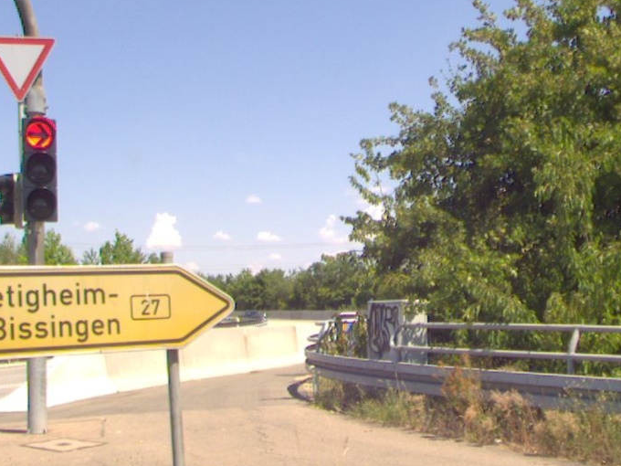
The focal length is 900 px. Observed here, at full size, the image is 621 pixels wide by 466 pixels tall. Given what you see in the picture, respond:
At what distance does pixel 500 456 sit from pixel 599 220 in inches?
156

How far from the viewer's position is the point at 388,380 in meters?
9.31

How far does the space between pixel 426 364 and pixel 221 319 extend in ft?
17.4

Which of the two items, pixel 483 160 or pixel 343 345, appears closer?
pixel 483 160

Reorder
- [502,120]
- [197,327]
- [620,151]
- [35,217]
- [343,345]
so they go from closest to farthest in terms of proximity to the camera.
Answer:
[197,327], [620,151], [35,217], [502,120], [343,345]

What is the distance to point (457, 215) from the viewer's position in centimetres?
1249

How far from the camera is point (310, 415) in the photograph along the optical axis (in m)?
10.7

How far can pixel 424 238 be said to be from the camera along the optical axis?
12412 mm

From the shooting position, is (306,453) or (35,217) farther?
(35,217)

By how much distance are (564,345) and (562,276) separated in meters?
1.05

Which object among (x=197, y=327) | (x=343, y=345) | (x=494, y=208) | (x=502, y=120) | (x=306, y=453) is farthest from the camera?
(x=343, y=345)

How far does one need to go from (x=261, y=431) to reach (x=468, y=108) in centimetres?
590

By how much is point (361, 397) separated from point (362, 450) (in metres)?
3.17

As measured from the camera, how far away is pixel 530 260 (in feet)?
36.6

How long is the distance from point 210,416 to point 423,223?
385cm

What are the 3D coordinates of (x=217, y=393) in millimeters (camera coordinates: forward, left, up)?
(14812, 1529, -2565)

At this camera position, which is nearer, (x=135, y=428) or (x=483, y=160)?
(x=135, y=428)

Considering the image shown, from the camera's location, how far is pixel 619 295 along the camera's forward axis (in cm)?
908

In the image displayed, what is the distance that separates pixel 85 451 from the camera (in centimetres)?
866

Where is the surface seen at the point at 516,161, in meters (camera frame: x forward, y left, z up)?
(10.97, -2.52, 0.83)

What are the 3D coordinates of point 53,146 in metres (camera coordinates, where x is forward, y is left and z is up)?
(10.34, 2.90, 0.93)

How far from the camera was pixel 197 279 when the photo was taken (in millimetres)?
5783

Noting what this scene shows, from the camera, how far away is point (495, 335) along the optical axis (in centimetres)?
912
